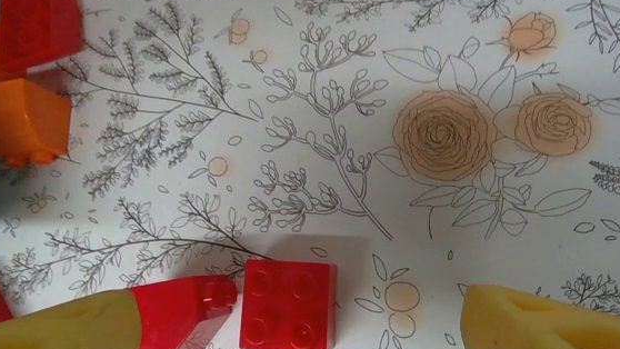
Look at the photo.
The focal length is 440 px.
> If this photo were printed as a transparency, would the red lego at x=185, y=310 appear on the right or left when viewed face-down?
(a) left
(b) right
b
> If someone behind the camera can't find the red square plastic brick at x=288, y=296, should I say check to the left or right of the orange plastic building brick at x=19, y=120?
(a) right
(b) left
a
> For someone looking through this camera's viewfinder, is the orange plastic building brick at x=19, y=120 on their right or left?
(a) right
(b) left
b
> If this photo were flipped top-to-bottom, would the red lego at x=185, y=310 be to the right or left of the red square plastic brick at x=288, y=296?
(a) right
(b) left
b
